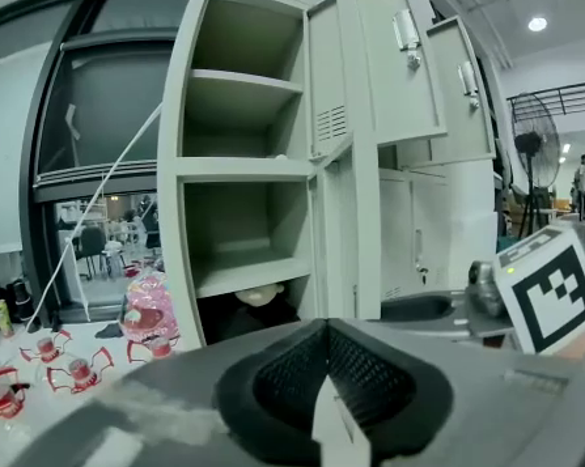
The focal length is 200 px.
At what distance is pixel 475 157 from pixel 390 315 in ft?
1.39

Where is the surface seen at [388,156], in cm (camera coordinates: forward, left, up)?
(48.2, -26.3, 21.5)

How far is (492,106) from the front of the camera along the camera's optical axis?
2.56 metres

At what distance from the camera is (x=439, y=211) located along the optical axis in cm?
57.9

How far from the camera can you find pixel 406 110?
0.779ft

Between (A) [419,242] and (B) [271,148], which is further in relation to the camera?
(B) [271,148]

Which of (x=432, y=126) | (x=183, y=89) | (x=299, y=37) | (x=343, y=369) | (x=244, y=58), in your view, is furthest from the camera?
(x=244, y=58)

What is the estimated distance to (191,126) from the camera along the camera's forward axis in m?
0.57

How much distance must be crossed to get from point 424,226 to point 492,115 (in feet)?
17.17

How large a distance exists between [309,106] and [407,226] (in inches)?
16.44

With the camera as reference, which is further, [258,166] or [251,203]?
[251,203]

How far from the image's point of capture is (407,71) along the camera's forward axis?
0.725 feet

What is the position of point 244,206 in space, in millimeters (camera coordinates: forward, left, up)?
(721, 179, 99)

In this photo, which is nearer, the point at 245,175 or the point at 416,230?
the point at 245,175

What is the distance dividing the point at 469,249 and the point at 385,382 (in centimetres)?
84.9

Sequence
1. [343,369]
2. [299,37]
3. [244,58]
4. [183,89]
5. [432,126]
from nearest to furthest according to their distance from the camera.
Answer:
1. [343,369]
2. [432,126]
3. [183,89]
4. [299,37]
5. [244,58]

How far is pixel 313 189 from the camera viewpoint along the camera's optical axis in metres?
0.39

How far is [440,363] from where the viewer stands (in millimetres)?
51

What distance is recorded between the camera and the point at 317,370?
94 millimetres

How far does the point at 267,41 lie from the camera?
1.451 ft

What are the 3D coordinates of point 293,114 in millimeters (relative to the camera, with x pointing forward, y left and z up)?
(461, 3, 308)

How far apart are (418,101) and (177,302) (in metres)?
0.50

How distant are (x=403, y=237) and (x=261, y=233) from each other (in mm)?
503
